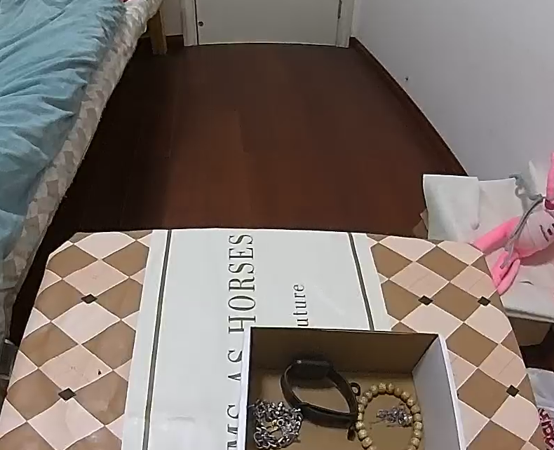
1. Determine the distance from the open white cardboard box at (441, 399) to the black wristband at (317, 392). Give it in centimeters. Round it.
Approximately 12 cm.
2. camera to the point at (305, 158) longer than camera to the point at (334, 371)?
Yep.
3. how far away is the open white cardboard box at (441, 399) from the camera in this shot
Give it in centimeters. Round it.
Approximately 33 cm.
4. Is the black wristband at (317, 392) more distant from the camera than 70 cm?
Nope.
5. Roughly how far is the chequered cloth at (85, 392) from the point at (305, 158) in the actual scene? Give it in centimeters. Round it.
Approximately 123 cm.
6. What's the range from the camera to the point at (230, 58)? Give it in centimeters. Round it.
Approximately 217 cm.
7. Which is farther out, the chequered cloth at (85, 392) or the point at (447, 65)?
The point at (447, 65).
